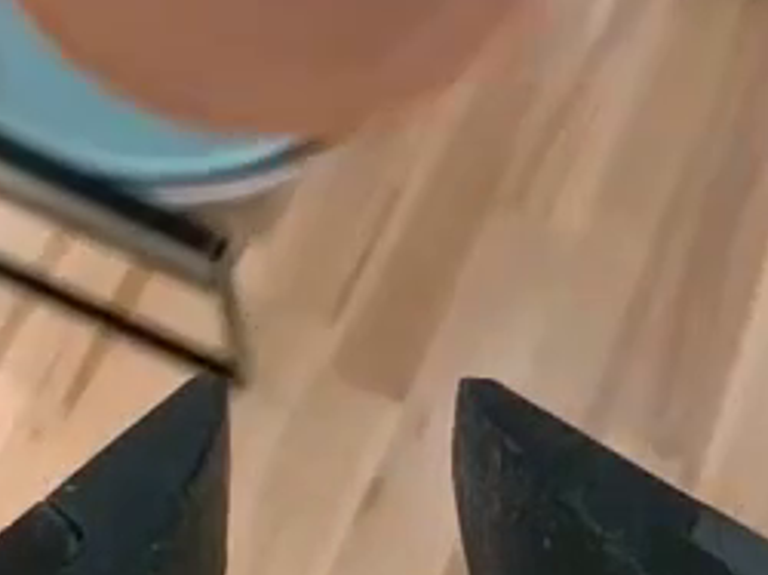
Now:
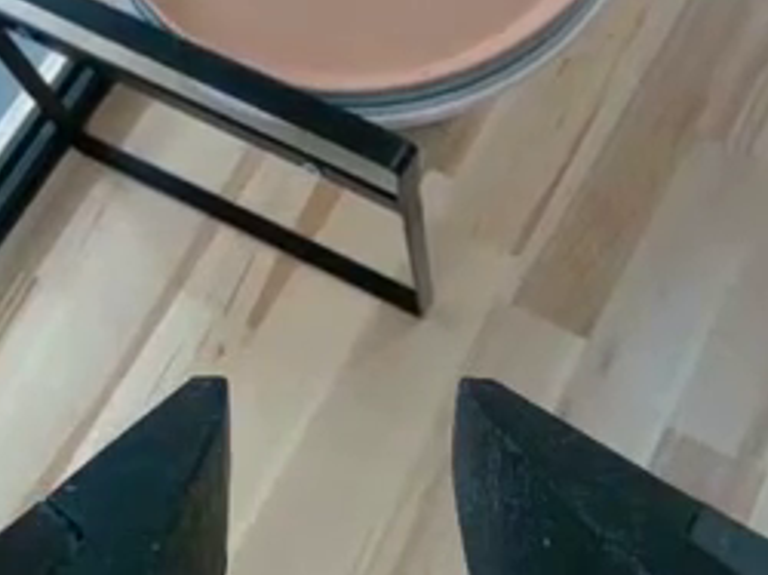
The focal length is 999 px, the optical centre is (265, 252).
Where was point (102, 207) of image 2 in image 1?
out of view
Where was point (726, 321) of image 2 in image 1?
[528, 382]
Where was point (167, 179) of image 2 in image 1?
out of view
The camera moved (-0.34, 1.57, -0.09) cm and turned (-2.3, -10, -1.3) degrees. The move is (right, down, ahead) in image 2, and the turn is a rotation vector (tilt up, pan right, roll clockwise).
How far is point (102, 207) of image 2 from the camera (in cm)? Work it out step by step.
In image 1: out of view, so can't triangulate
Depth by eye ≈ 51.1 cm
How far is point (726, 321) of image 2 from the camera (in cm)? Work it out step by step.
In image 1: (528, 382)
Lens distortion: small
Without the rotation = (528, 382) rotated by (2.3, 10, 1.3) degrees = (721, 357)
Shift in y = 357 - 321 = 36 px
Pixels from centre = 357 - 252 = 105 px
Depth = (focal length × move down - pixels from centre × move ahead) / shift = (999 × 1.57 - 105 × (-0.09)) / 36 = (1568.43 - (-9.45)) / 36 = 1577.88 / 36 = 43.8 cm
